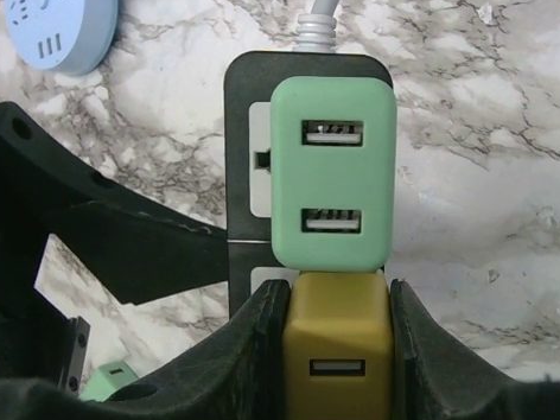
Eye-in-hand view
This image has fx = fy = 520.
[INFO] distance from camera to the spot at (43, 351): 22 cm
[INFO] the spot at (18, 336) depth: 21 cm
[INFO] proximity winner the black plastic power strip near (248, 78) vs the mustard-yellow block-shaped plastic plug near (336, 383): The mustard-yellow block-shaped plastic plug
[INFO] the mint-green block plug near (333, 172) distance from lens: 11 cm
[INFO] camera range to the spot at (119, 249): 22 cm
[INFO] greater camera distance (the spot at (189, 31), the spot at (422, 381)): The spot at (189, 31)
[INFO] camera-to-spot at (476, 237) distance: 28 cm
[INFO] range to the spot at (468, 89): 29 cm
